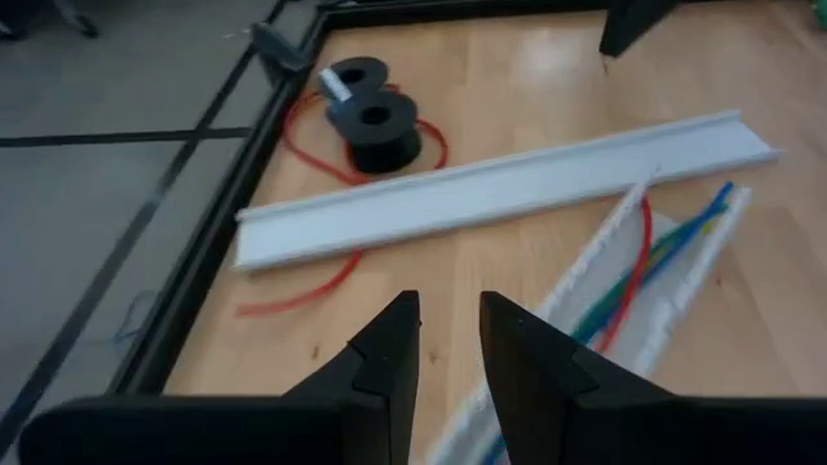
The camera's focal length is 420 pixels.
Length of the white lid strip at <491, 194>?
394 millimetres.
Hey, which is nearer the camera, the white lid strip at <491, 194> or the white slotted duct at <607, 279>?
The white slotted duct.
